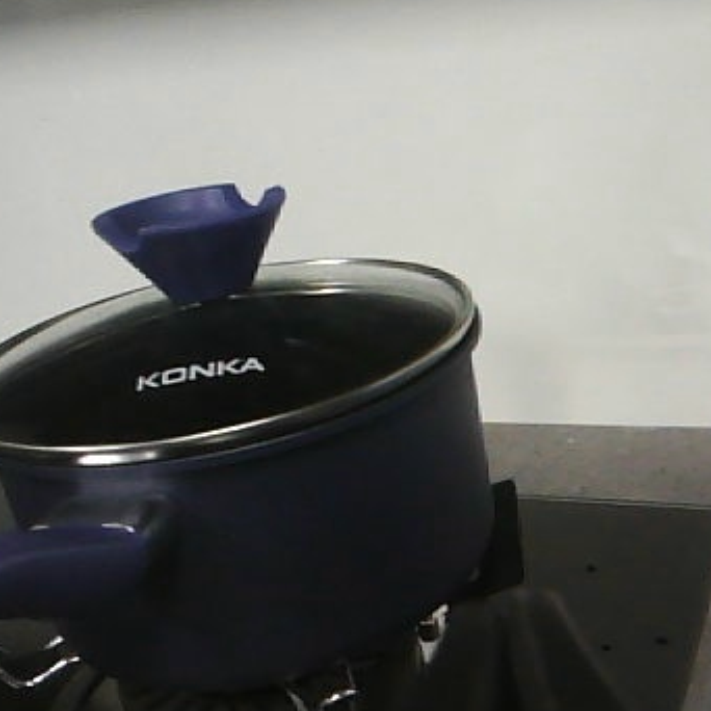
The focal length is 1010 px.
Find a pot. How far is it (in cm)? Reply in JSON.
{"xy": [240, 458], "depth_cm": 26.4}
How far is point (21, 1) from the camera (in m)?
0.60
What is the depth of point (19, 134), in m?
0.63
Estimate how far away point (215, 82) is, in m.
0.59
